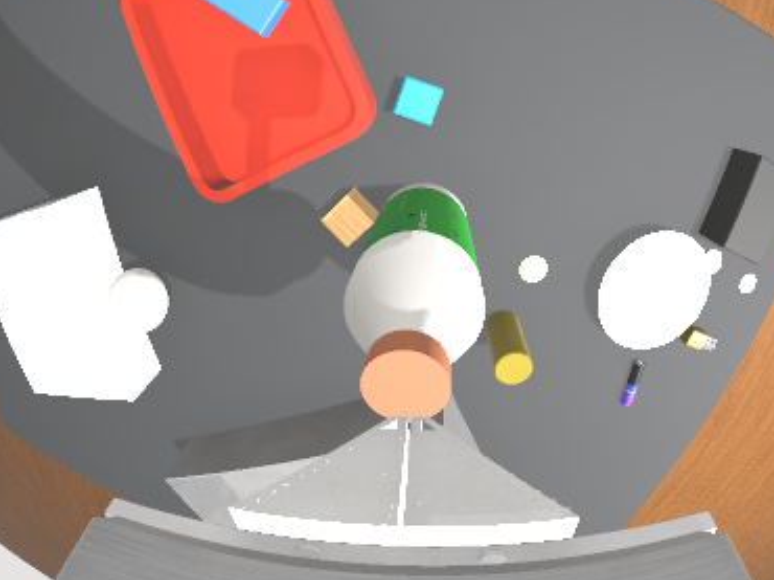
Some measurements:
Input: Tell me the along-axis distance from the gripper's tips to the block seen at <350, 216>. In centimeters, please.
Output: ~18.1 centimeters
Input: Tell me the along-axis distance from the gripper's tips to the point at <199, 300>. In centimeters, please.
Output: ~20.7 centimeters
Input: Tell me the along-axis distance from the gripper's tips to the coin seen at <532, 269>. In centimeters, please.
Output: ~20.1 centimeters
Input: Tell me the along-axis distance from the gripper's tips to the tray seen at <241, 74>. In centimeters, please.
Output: ~20.6 centimeters
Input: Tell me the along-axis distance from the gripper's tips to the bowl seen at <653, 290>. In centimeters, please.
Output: ~19.7 centimeters
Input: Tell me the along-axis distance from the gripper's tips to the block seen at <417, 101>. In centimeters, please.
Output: ~17.4 centimeters
